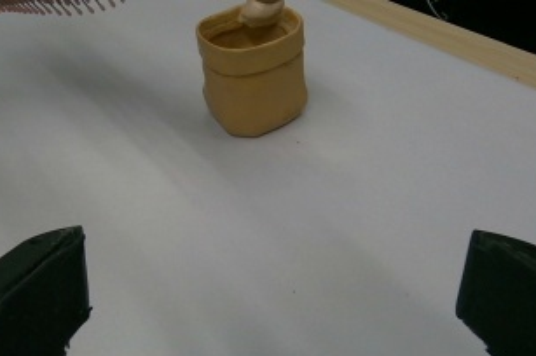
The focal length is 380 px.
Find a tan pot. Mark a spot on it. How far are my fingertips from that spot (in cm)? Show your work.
Where the fingertips would meet: at (263, 231), depth ≈ 11.2 cm
Tan pot: at (252, 74), depth ≈ 26.2 cm
Forward = object depth - fingertip depth = 26.2 - 11.2 = 15.0 cm
Right of the fingertips ≈ 0.4 cm
Down from the fingertips ≈ -10.0 cm
Total distance = √(forward² + right² + down²) = √(15.0² + 0.4² + (-10.0)²) = 18.0 cm
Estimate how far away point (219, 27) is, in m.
0.29
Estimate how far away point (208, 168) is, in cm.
29.0
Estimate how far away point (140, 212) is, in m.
0.27
